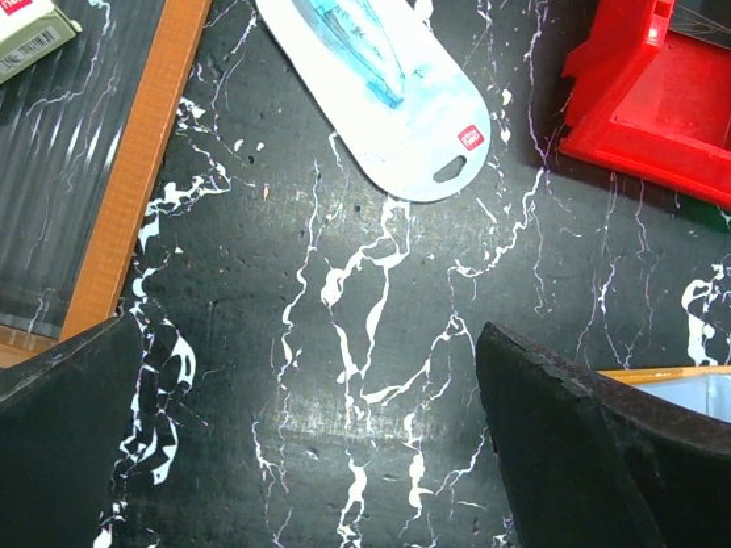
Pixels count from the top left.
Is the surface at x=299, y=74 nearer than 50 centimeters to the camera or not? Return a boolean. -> True
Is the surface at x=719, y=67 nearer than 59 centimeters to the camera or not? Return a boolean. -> True
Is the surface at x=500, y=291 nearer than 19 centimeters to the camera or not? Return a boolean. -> False
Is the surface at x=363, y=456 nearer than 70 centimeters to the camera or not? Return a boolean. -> True
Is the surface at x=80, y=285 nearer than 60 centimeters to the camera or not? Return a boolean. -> True
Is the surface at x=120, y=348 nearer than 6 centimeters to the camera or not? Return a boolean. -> False
